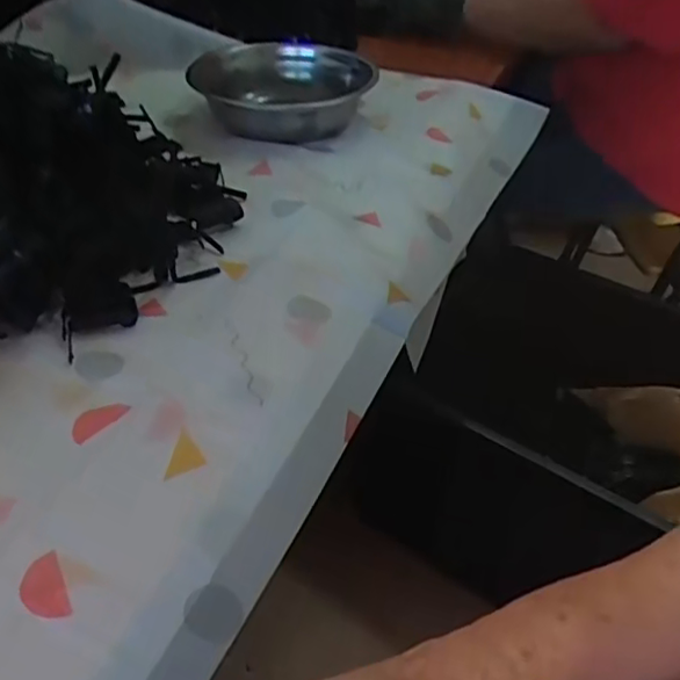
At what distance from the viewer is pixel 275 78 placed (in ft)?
2.706

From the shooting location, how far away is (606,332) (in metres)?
1.108

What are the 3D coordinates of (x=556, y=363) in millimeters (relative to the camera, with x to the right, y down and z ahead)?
(354, 39, 1140)

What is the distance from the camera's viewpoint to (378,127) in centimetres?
77.0

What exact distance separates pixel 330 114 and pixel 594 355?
25.12 inches

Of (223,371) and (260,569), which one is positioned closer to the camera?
(260,569)

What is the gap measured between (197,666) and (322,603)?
63.3 centimetres

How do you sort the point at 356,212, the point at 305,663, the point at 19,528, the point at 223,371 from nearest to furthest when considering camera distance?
the point at 19,528 < the point at 223,371 < the point at 356,212 < the point at 305,663

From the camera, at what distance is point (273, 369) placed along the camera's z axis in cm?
45.7

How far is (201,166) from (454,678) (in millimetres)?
548

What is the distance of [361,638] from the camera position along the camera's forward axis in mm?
924

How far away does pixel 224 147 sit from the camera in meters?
0.711

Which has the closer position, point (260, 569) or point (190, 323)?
point (260, 569)

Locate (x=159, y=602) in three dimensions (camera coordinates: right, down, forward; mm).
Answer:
(-88, 128, 340)

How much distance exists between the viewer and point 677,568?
0.922ft

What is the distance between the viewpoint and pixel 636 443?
3.360ft

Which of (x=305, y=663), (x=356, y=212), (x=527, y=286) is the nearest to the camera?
(x=356, y=212)

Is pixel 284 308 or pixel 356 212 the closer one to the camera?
pixel 284 308

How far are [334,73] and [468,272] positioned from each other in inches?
14.59

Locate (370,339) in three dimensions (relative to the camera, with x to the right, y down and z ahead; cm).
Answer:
(2.2, 0.0, 50.0)

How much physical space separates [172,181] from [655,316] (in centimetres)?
77.5

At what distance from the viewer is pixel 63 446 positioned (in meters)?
0.410

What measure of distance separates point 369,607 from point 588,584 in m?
0.722
